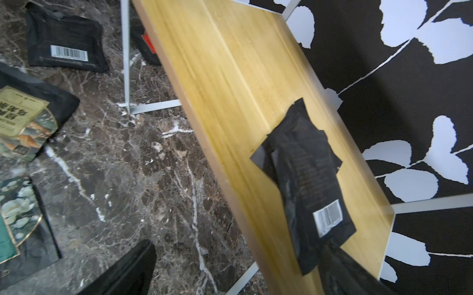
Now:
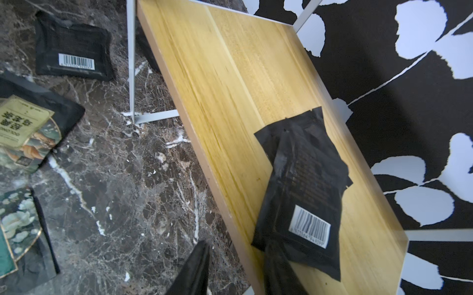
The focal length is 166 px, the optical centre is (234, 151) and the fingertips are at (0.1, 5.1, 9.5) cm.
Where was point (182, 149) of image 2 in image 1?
[178, 139]
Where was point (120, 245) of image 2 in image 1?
[120, 230]
